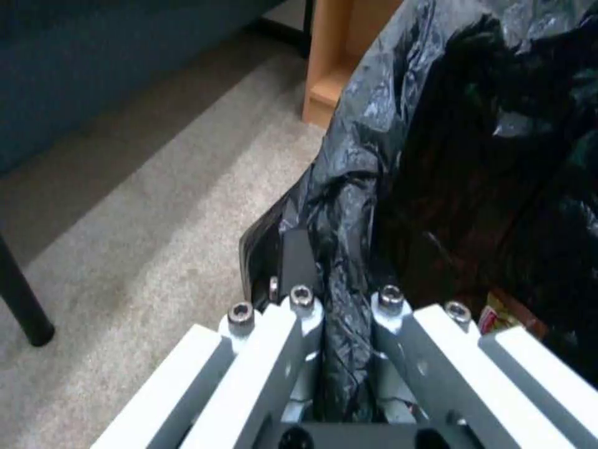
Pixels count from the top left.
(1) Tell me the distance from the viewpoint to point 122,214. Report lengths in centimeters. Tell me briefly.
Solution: In camera coordinates, point 122,214 has a depth of 53.9 cm.
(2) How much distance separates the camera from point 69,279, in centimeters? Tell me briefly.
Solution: Seen from the camera, point 69,279 lies at a depth of 45.3 cm.
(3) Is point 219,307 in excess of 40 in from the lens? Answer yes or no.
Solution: no
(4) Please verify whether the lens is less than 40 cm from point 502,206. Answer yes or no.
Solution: yes
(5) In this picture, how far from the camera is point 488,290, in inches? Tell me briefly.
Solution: In this image, the depth of point 488,290 is roughly 8.4 in.
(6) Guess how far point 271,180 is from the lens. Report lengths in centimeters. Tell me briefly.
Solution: Relative to the camera, point 271,180 sits at a depth of 64.3 cm.
